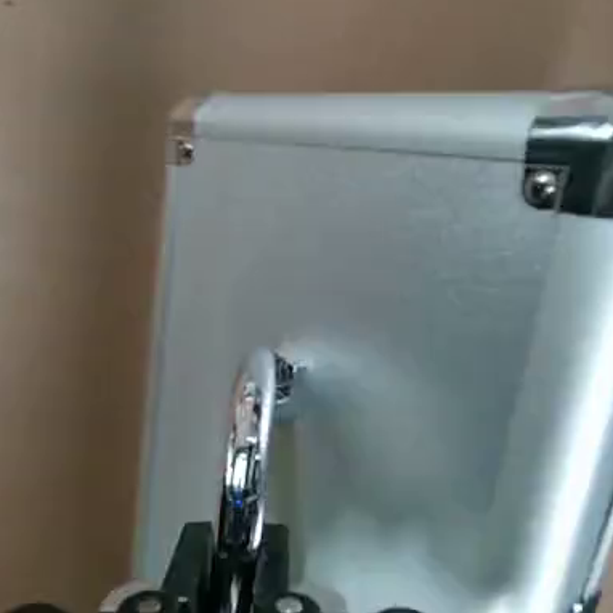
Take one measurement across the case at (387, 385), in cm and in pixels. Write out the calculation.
True size ≈ 13.9 cm
Edge pixels: (332, 598), (463, 95)
Apparent size = √((463 - 332)² + (598 - 95)²) = 520 px
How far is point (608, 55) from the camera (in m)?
0.346
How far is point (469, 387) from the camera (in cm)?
14.8
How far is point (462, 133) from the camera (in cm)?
14.3
